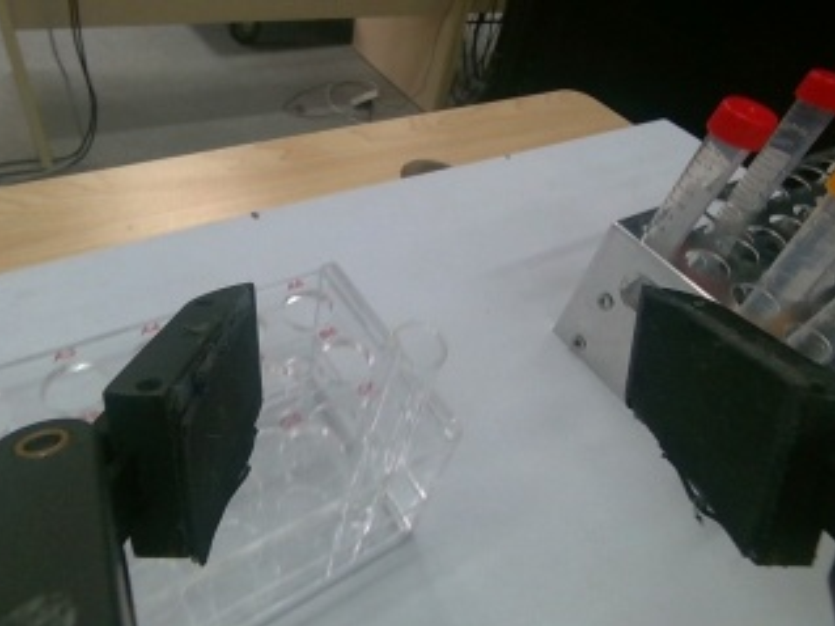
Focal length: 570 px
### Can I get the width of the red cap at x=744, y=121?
2.1 centimetres.

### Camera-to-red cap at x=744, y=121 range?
20.6 centimetres.

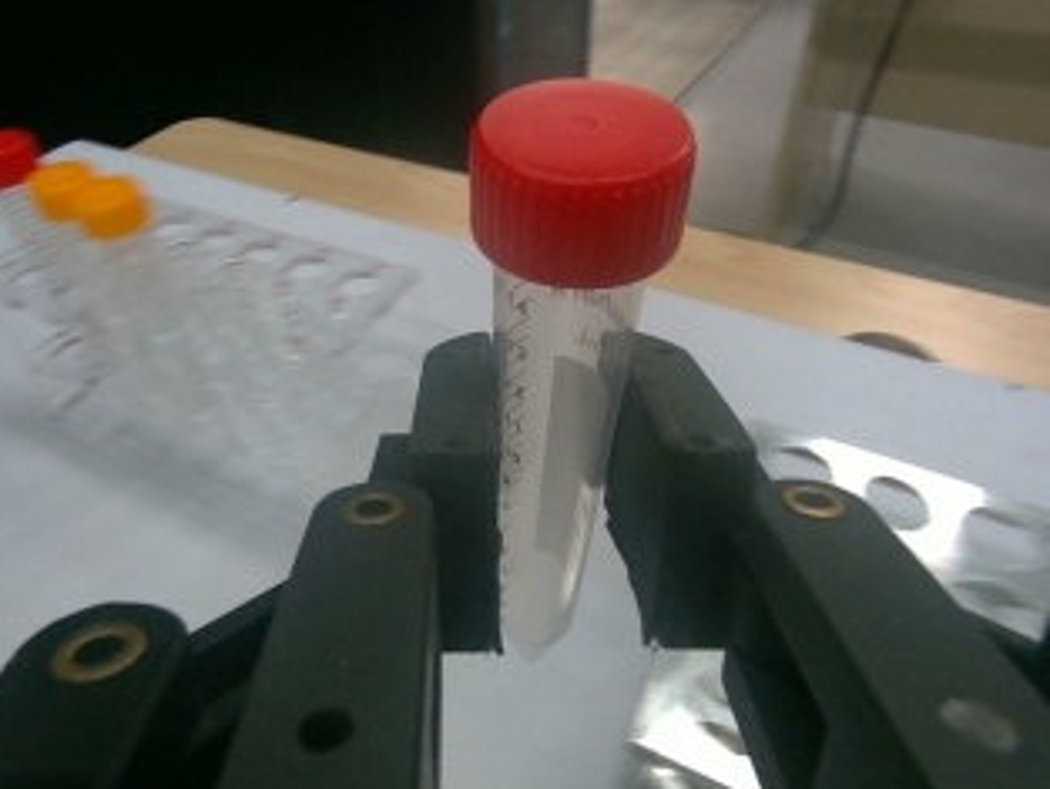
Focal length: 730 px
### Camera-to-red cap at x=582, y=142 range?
6.2 centimetres.

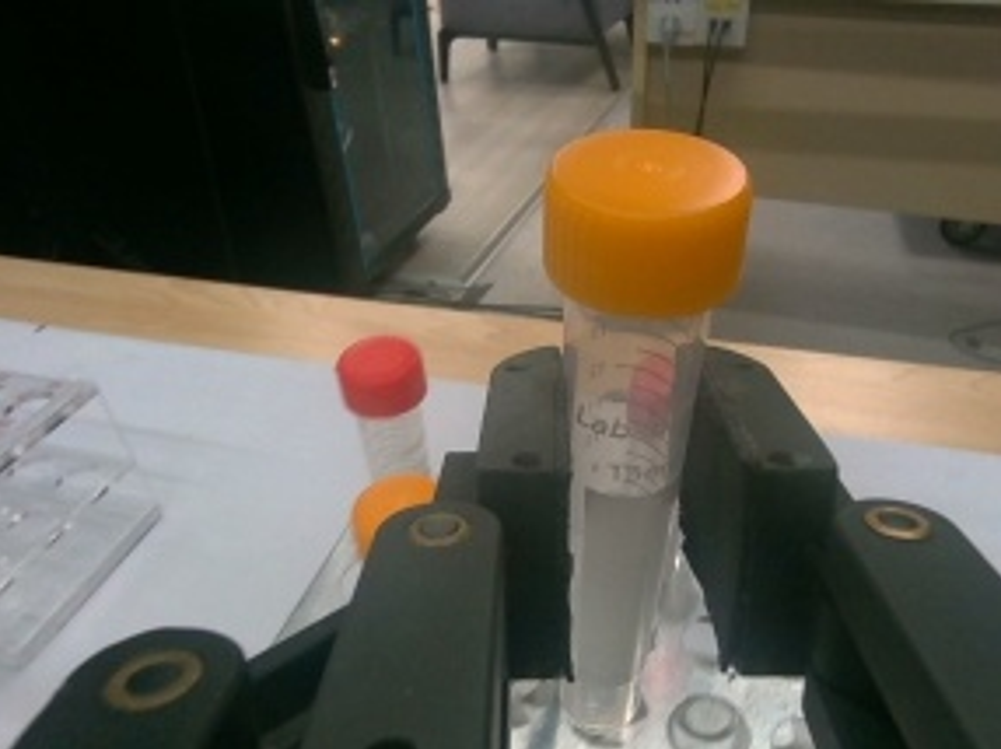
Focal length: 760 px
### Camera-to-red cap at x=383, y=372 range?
18.3 centimetres.

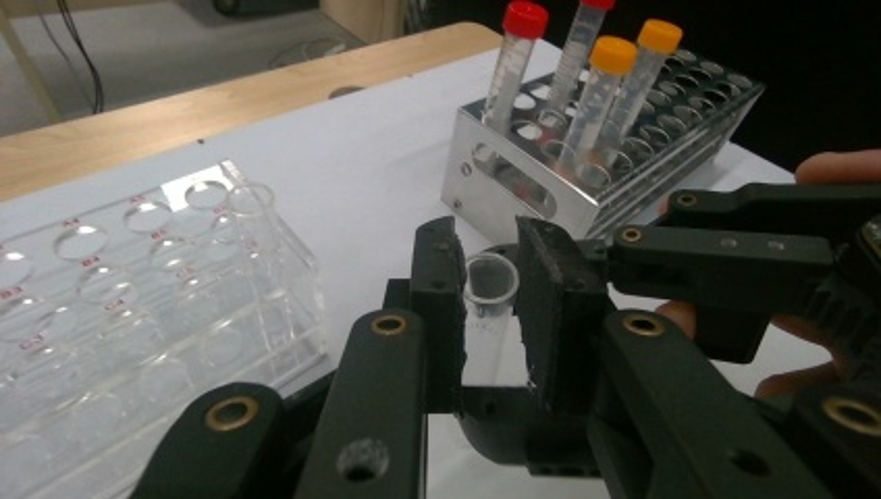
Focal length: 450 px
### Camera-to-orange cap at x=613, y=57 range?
22.1 centimetres.

